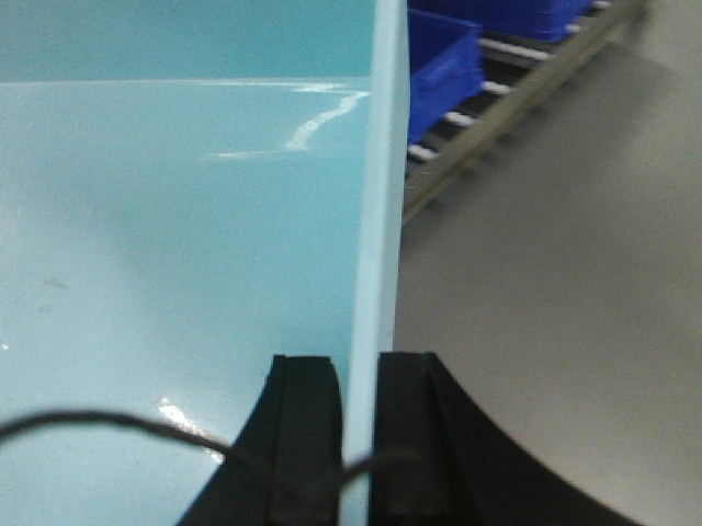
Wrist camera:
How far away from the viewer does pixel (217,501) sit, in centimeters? 7.0
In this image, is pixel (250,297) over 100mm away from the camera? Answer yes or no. Yes
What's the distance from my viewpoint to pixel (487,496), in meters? 0.071
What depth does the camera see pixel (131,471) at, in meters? 0.173
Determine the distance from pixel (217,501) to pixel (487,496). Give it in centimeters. 3.4
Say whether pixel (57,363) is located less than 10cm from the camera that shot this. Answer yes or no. No
